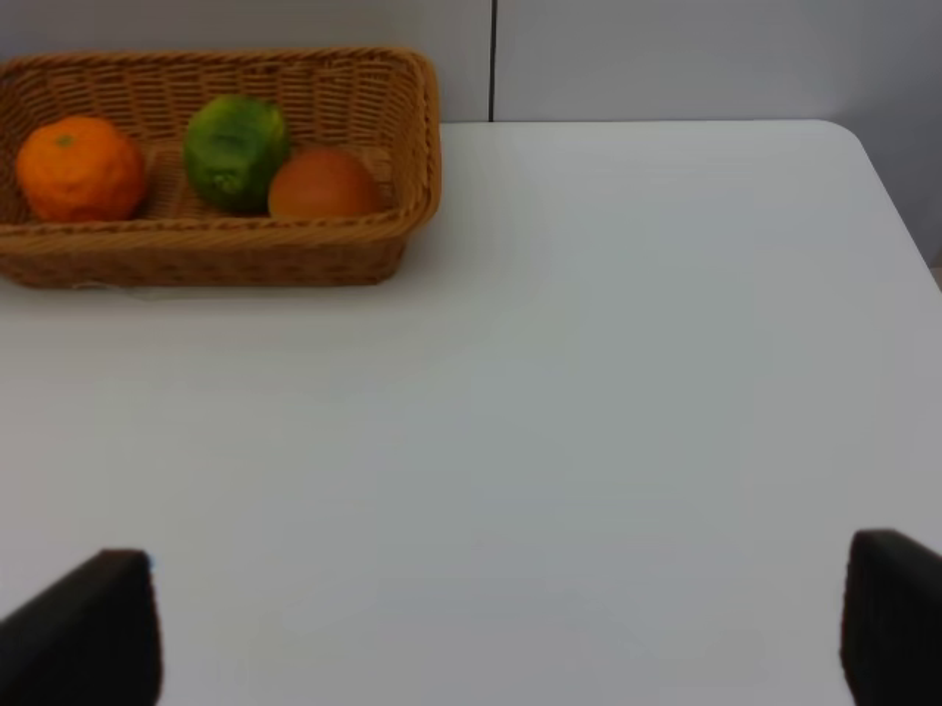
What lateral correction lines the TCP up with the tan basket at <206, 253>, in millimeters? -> Something like 154 millimeters to the left.
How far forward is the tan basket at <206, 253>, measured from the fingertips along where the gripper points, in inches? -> It's 15.8 inches.
